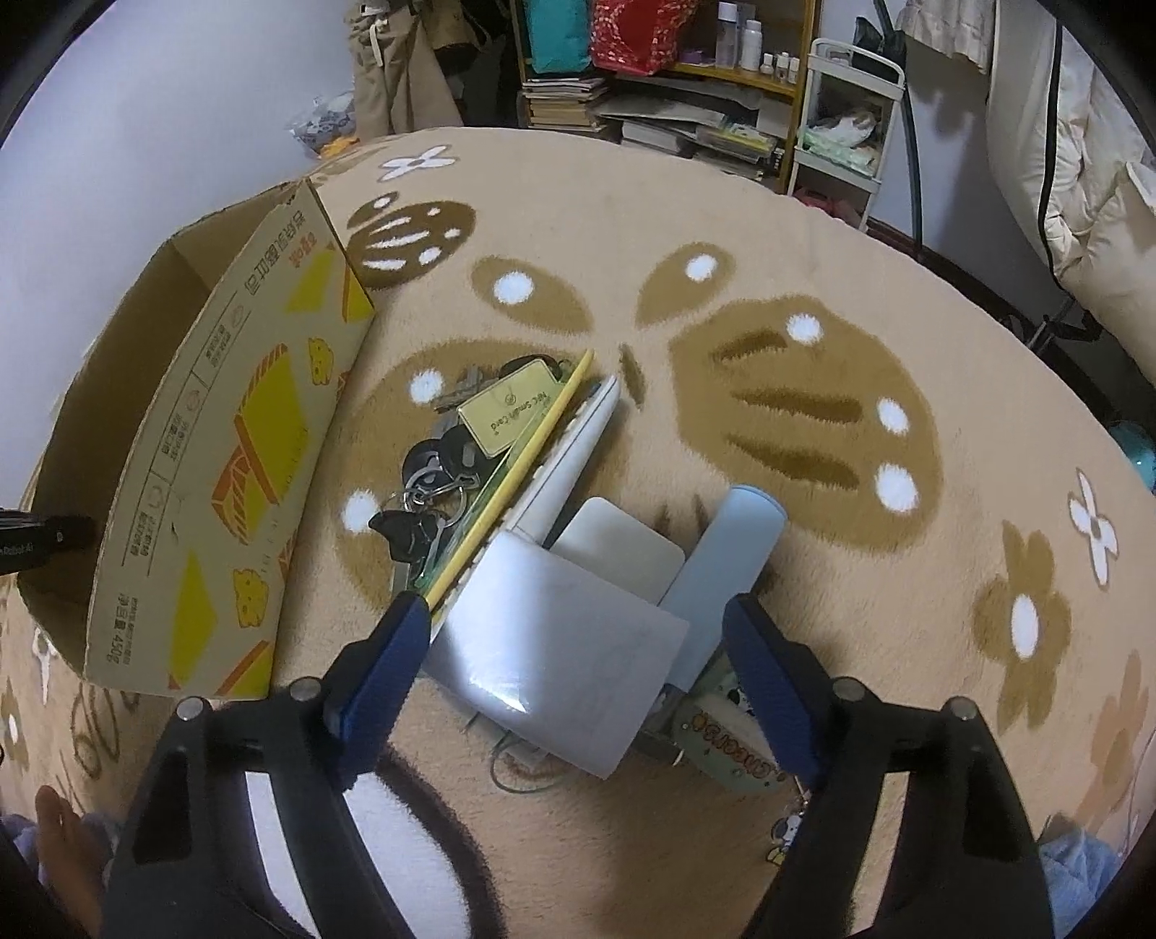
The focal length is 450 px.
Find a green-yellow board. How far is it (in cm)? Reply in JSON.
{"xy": [506, 477], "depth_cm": 15.5}
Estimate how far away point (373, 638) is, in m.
0.08
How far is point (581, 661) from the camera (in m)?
0.11
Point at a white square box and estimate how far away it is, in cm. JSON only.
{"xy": [557, 651], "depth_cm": 11.2}
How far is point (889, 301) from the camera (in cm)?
24.3
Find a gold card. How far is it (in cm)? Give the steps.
Location: (514, 416)
Endpoints: (472, 436), (553, 375)
Size in pixels = √((553 − 472)² + (436 − 375)²) = 101 px
Physical size ≈ 4.9 cm
Depth = focal length × physical size / size in pixels = 450 × 4.9 / 101 = 21.8 cm
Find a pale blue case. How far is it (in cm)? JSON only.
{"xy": [730, 557], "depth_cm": 15.8}
